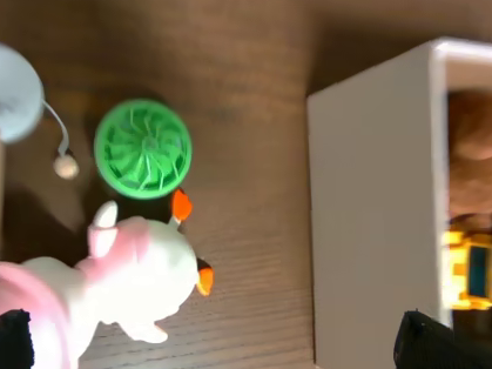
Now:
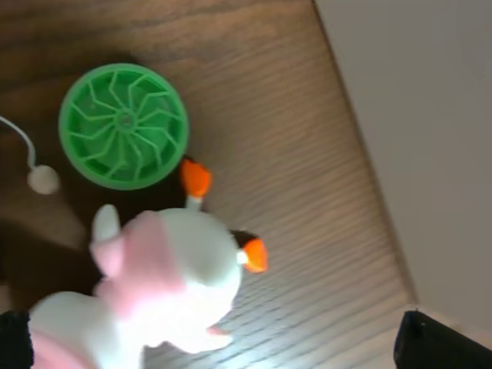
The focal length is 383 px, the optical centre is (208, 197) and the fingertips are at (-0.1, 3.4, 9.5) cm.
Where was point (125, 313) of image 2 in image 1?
[98, 286]
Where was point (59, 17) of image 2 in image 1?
[123, 54]
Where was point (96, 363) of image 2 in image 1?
[69, 312]
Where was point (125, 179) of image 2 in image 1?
[131, 187]
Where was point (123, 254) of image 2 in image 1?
[111, 242]
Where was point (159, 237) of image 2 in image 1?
[143, 236]
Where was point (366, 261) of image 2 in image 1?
[287, 315]
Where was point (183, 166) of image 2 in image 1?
[175, 193]
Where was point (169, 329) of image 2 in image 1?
[125, 310]
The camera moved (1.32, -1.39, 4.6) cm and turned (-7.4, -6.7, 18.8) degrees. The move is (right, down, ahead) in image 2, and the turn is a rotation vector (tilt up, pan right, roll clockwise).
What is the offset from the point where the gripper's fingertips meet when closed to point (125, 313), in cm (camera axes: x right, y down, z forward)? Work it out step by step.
Same point in image 1: (98, 286)
Lens distortion: small
Without the rotation = (98, 286) rotated by (7.4, 6.7, -18.8) degrees = (171, 256)
Shift in y = 256 − 313 = -57 px
Pixels from centre = 256 − 197 = 59 px
Depth = (focal length × move down − pixels from centre × move ahead) / shift = (383 × (-1.39) − 59 × 4.6) / (-57) = (-532.37 − 271.4) / (-57) = -803.77 / (-57) = 14.1 cm
Right of the camera = (x − centre x) × depth / focal length = (125 − 208) × 14.1 / 383 = -3.1 cm
Down from the camera = (y − centre y) × depth / focal length = (313 − 197) × 14.1 / 383 = 4.3 cm
From the fingertips = (right, down, depth) − fingertips = (-3.1, 4.3, 14.1) − (-0.1, 3.4, 9.5) = (-3.0, 0.9, 4.6) cm
Is that point where the fingertips would close? no
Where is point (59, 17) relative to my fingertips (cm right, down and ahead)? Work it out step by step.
Same point in image 1: (123, 54)
Lens distortion: small
Without the rotation = (123, 54) rotated by (7.4, 6.7, -18.8) degrees = (115, 30)
Shift in x = 115 − 59 = 56 px
Pixels from centre = 115 − 208 = -93 px
Depth = (focal length × move right − pixels from centre × move ahead) / shift = (383 × 1.32 − (-93) × 4.6) / 56 = (505.56 − (-427.8)) / 56 = 933.36 / 56 = 16.7 cm
Right of the camera ≈ -6.6 cm
Down from the camera ≈ -8.0 cm
From the fingertips = (right, down, depth) − fingertips = (-6.6, -8.0, 16.7) − (-0.1, 3.4, 9.5) = (-6.5, -11.4, 7.2) cm
Is that point where the fingertips would close? no
